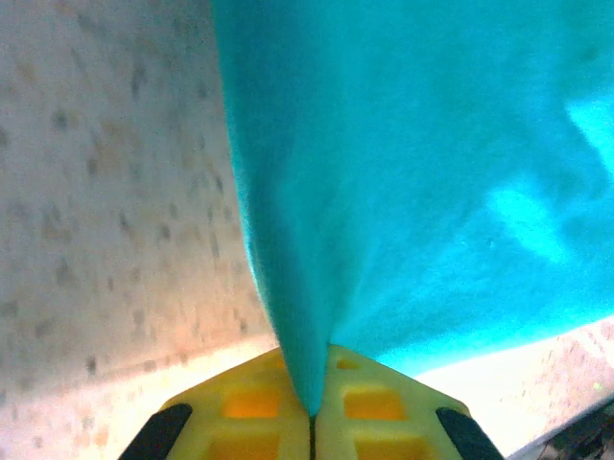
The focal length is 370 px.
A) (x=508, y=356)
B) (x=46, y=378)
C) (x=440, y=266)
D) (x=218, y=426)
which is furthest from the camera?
(x=508, y=356)

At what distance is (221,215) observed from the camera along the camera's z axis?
8.0cm

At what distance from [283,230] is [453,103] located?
0.050 m

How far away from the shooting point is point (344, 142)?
8.1 centimetres

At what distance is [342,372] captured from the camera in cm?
7.6

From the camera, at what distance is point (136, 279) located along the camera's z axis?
7.8 centimetres

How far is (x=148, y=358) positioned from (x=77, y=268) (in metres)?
0.030

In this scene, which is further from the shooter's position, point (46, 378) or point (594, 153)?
point (594, 153)

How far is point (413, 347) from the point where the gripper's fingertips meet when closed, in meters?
0.044

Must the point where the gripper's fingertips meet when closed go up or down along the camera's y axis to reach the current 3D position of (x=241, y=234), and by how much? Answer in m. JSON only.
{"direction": "up", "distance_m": 0.033}

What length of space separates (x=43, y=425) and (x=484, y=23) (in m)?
0.134

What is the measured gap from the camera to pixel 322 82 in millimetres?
73

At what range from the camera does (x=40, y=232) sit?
2.59 inches

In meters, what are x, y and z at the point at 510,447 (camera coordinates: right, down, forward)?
(0.145, 0.155, 0.263)

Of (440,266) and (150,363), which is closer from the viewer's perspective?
(150,363)

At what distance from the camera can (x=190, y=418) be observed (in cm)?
6.0

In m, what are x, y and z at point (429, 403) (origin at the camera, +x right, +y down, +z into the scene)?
(0.021, 0.030, 0.064)

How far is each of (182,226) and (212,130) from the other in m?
0.021

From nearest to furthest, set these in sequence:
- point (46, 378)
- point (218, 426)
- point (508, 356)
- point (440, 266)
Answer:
point (218, 426)
point (46, 378)
point (440, 266)
point (508, 356)

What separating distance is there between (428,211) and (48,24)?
0.289 feet

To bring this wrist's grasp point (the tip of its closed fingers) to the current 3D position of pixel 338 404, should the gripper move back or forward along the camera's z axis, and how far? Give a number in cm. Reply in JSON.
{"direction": "back", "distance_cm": 2.9}

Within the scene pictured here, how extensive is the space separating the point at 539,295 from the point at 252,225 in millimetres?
121

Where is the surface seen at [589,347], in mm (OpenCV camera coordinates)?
(184, 77, 240)

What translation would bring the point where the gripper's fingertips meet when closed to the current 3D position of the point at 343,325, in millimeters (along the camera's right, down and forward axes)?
(9, -8, 10)

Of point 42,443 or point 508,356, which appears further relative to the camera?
point 508,356

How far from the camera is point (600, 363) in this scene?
268 mm

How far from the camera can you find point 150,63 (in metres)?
0.062
